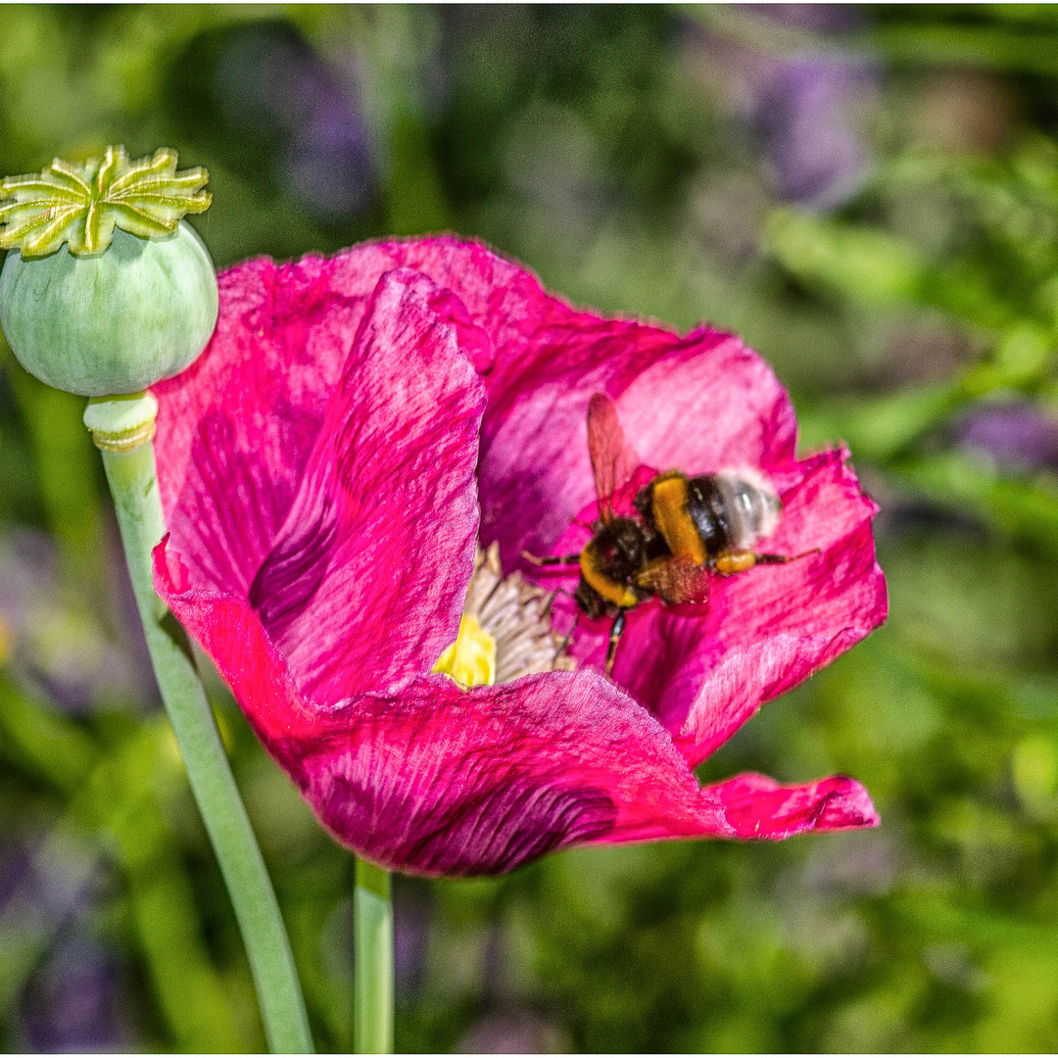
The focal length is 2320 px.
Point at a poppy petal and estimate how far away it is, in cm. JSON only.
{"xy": [456, 756], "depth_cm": 19.9}
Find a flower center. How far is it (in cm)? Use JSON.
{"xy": [503, 629], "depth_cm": 24.9}
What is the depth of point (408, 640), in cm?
20.2
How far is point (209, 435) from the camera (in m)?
0.22
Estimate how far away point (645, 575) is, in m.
0.23
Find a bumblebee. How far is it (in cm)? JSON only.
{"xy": [664, 529], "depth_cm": 24.1}
